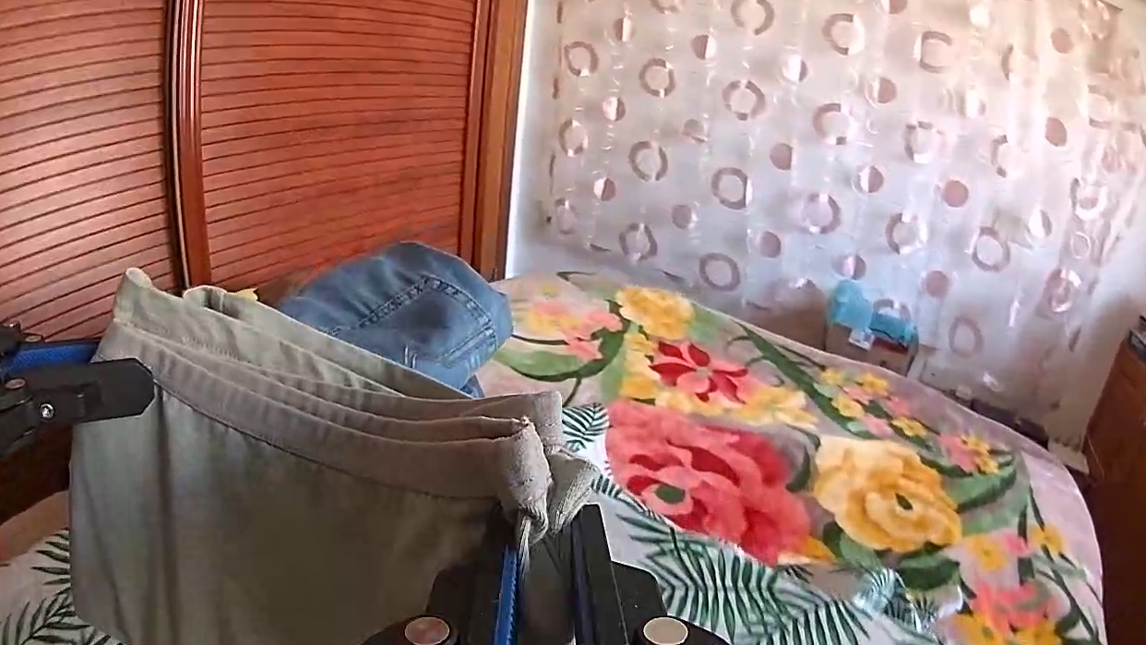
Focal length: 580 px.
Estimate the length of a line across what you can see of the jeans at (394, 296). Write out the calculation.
Physical size ≈ 13.6 cm
Edges: (330, 269), (502, 343)
Apparent size = √((502 − 330)² + (343 − 269)²) = 187 px
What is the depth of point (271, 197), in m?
0.82
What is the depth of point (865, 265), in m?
1.67
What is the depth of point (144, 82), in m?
0.56
